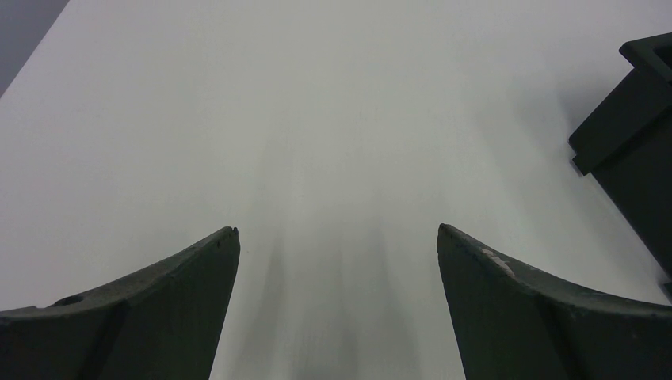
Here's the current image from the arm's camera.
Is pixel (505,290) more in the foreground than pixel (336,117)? yes
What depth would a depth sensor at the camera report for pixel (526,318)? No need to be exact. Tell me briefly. The depth is 79mm.
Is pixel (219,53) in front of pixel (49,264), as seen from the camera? no
